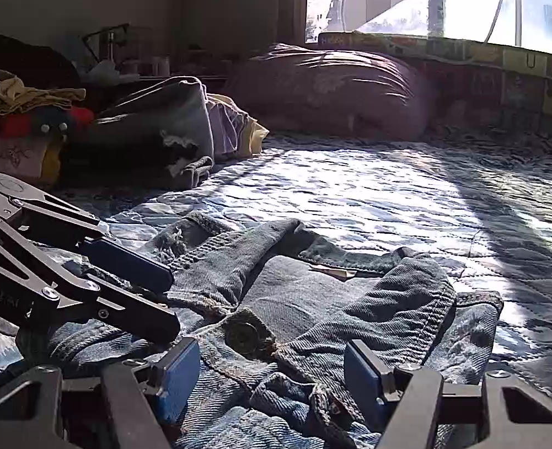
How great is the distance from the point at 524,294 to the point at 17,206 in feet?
1.228

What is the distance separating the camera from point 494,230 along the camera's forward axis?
1.435 ft

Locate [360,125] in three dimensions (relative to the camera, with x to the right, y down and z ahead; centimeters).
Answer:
(26.3, -30.9, 123.6)

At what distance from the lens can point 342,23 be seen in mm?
1722

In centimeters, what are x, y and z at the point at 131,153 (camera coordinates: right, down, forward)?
(-22.5, -11.4, 61.0)

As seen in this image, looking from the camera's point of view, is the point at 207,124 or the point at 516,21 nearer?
the point at 207,124

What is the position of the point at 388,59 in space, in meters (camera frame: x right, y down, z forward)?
(0.432, -0.638, 1.456)

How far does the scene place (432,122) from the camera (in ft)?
5.120

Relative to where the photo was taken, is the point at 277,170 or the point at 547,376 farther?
the point at 277,170

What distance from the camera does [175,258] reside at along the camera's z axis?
28.8cm

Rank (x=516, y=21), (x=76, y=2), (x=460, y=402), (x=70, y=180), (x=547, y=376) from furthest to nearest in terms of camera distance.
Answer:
(x=76, y=2), (x=516, y=21), (x=70, y=180), (x=547, y=376), (x=460, y=402)

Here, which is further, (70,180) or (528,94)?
(528,94)

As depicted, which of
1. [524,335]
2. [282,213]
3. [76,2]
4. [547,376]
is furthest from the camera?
[76,2]

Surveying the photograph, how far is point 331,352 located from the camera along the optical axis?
194 millimetres

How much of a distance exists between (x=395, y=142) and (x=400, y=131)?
0.234 ft

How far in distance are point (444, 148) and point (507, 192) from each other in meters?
0.533

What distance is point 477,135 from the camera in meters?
1.439

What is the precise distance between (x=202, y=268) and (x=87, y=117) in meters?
0.486

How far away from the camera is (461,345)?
18.3 cm

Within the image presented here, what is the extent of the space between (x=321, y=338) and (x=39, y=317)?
0.134 metres

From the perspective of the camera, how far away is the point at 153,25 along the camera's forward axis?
202.1 cm

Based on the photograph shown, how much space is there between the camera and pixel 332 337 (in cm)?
20.4

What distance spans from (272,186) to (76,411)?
21.05 inches
